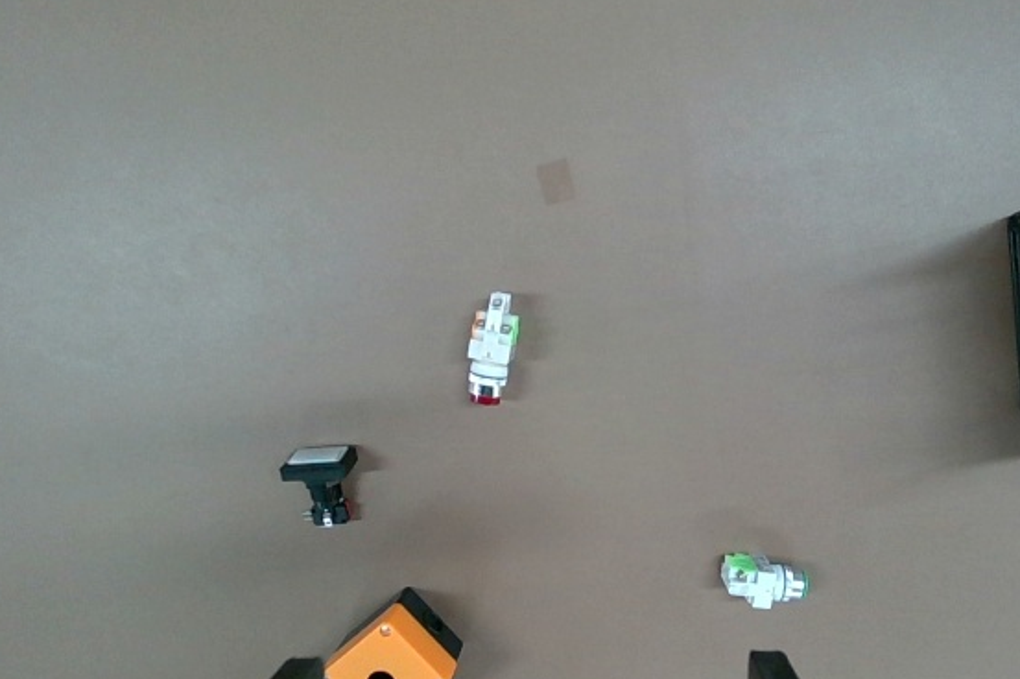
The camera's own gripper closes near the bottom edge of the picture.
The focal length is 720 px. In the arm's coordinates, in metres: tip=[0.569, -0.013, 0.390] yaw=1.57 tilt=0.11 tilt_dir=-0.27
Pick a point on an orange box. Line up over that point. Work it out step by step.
Orange box: at (393, 665)
Spot straight below the gripper: (588, 382)
Gap right in the image: about -0.147 m
Gap up in the image: about -0.197 m
Image right, in the arm's axes = (cos(yaw), sin(yaw)) = (cos(1.57), sin(1.57)) = (0.001, 1.000)
Image up, in the arm's axes = (-sin(yaw), cos(yaw)) = (-1.000, 0.001)
Move = gap right * image right + gap up * image up = -0.147 * (0.001, 1.000) + (-0.197) * (-1.000, 0.001) = (0.197, -0.147) m
Goal = tip + move = (0.569, -0.013) + (0.197, -0.147) = (0.766, -0.160) m
Distance to move = sqrt(0.197^2 + (-0.147)^2) = 0.246 m
Lined up before moving (within 0.02 m)? 0.246 >= 0.02, so no
